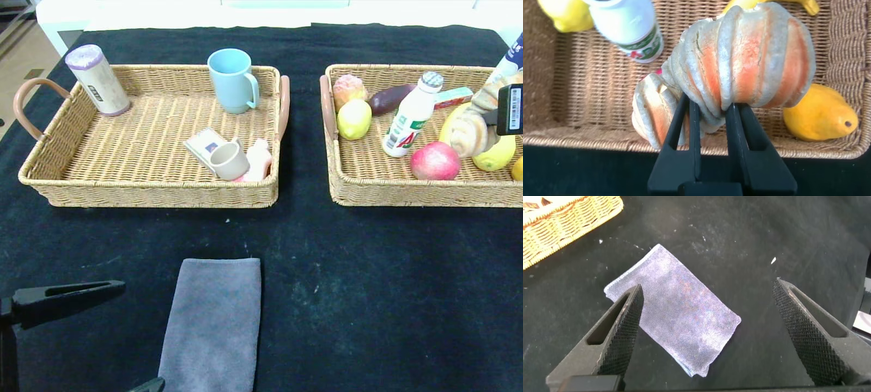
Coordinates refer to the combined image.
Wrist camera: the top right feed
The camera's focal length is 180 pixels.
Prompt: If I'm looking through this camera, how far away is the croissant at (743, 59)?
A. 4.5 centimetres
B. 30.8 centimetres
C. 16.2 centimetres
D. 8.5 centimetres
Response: D. 8.5 centimetres

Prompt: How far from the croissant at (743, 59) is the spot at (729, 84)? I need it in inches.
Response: 0.5 inches

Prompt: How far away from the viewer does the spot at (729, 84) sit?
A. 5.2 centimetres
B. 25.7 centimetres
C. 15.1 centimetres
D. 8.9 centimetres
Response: D. 8.9 centimetres

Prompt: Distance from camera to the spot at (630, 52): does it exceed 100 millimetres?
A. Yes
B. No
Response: A. Yes

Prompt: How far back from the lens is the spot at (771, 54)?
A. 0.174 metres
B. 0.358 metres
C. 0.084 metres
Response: C. 0.084 metres

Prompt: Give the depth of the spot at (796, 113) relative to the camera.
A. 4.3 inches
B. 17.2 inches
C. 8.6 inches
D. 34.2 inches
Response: C. 8.6 inches

